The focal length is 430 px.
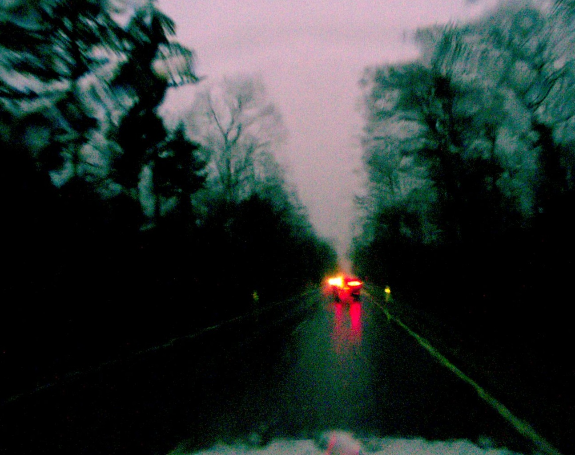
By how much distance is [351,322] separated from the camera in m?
28.5

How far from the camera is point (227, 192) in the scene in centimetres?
4486

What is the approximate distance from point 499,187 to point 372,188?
13295 millimetres

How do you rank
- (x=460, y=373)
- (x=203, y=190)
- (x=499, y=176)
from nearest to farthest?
(x=460, y=373) < (x=499, y=176) < (x=203, y=190)

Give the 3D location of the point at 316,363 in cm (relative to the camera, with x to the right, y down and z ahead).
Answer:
(50, 239, 752)

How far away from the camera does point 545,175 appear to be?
1871 cm

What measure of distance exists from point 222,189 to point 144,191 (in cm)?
1866

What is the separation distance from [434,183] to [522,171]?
1613 centimetres

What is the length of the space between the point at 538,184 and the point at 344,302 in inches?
566

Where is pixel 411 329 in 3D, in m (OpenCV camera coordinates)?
(3.51, 2.84, 11.80)

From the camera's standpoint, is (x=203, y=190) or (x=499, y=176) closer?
(x=499, y=176)

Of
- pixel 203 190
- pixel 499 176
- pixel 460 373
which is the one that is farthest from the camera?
pixel 203 190

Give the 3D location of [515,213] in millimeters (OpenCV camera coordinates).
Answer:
(12090, -831, 21843)

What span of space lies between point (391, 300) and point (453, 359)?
1899cm

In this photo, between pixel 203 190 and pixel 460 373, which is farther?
pixel 203 190

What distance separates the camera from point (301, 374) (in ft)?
22.4

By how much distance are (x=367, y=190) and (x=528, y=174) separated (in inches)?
675

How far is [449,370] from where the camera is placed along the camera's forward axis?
6.86 metres

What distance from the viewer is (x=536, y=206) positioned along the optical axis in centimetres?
1881

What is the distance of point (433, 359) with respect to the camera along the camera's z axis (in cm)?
767

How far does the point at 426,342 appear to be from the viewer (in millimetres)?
9478

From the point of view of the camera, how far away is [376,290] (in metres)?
26.4
